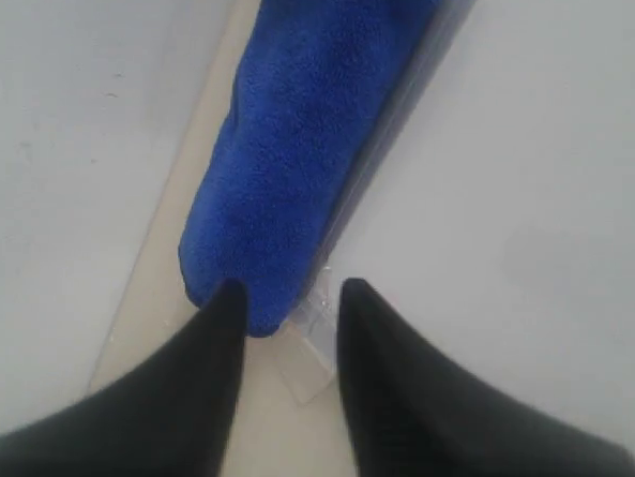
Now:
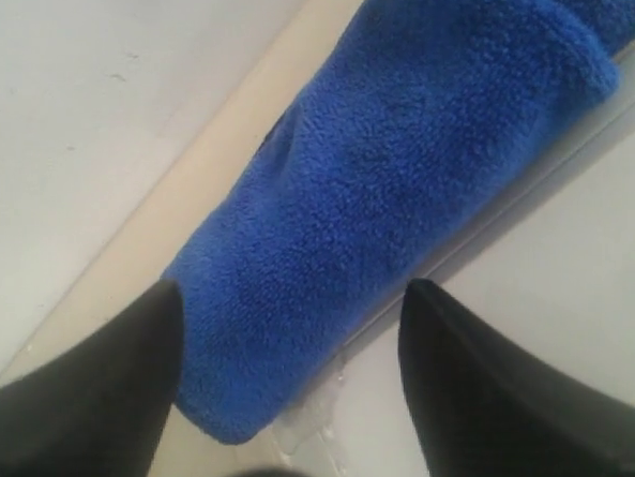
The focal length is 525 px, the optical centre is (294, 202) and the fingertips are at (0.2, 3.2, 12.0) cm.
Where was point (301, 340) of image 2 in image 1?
[281, 240]
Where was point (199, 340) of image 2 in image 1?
[214, 263]
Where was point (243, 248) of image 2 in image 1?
[224, 187]
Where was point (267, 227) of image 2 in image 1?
[234, 166]
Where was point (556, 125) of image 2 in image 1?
[401, 29]
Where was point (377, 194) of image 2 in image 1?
[294, 115]
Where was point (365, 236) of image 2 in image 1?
[295, 148]
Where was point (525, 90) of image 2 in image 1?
[363, 10]
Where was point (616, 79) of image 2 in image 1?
out of view
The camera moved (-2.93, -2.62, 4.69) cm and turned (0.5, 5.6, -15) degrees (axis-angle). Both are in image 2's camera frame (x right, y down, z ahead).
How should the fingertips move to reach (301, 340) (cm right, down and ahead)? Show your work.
In image 1: (281, 240)
Lens distortion: small
Corrected for the turn = (281, 240) rotated by (-0.5, -5.6, 15) degrees = (220, 233)
Disparity in y = 233 - 340 = -107 px
Pixels from centre = 233 - 202 = 31 px
Depth = (focal length · move down - pixels from centre · move ahead) / disparity = (525 · (-2.62) - 31 · 4.69) / (-107) = (-1375.5 - 145.39) / (-107) = -1520.89 / (-107) = 14.2 cm
Right of the camera = (x - centre x) · depth / focal length = (301 - 294) · 14.2 / 525 = 0.2 cm
Down from the camera = (y - centre y) · depth / focal length = (340 - 202) · 14.2 / 525 = 3.7 cm
From the fingertips = (right, down, depth) - fingertips = (0.2, 3.7, 14.2) - (0.2, 3.2, 12.0) = (0.0, 0.5, 2.2) cm
Would the fingertips close on that exact spot? no
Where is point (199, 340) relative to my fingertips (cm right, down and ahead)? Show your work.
In image 1: (214, 263)
Lens distortion: small
Corrected for the turn = (214, 263) rotated by (-0.5, -5.6, 15) degrees = (147, 239)
Disparity in y = 239 - 340 = -101 px
Pixels from centre = 239 - 202 = 37 px
Depth = (focal length · move down - pixels from centre · move ahead) / disparity = (525 · (-2.62) - 37 · 4.69) / (-101) = (-1375.5 - 173.53) / (-101) = -1549.03 / (-101) = 15.3 cm
Right of the camera = (x - centre x) · depth / focal length = (199 - 294) · 15.3 / 525 = -2.8 cm
Down from the camera = (y - centre y) · depth / focal length = (340 - 202) · 15.3 / 525 = 4.0 cm
From the fingertips = (right, down, depth) - fingertips = (-2.8, 4.0, 15.3) - (0.2, 3.2, 12.0) = (-3.0, 0.8, 3.3) cm
Would the fingertips close on that exact spot? no
